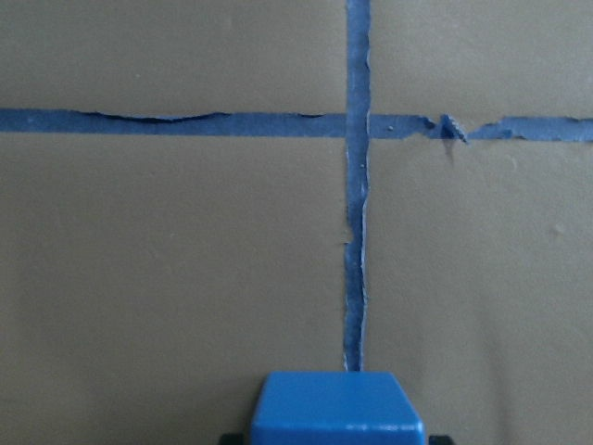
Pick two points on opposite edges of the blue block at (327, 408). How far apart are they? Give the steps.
Physical size ≈ 4.9 cm
Endpoints: (257, 408), (412, 408)
Apparent size = 412 - 257 = 155 px
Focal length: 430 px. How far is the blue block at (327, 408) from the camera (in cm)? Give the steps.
Depth = focal length * physical size / apparent size = 430 * 4.9 / 155 = 13.6 cm
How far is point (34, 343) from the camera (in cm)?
17.3
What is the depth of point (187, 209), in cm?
17.5
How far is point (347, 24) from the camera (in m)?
0.177
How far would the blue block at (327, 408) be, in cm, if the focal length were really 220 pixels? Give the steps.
Depth = focal length * physical size / apparent size = 220 * 4.9 / 155 = 7.0 cm
